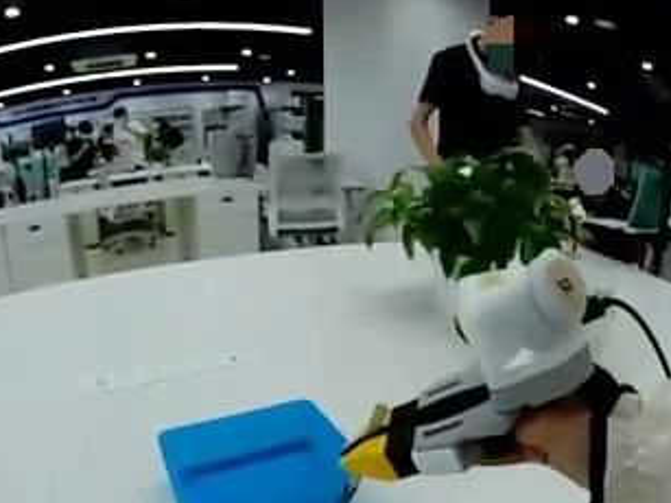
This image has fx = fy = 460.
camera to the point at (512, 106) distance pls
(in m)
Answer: Looks like 1.61 m.
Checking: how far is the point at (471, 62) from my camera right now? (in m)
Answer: I'd estimate 1.57 m.
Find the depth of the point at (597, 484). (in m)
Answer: Somewhere near 0.22 m.
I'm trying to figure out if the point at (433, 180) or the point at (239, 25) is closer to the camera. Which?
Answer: The point at (433, 180) is closer to the camera.
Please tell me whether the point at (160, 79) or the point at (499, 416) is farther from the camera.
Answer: It's the point at (160, 79).
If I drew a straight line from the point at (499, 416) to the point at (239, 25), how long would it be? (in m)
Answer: roughly 5.52 m
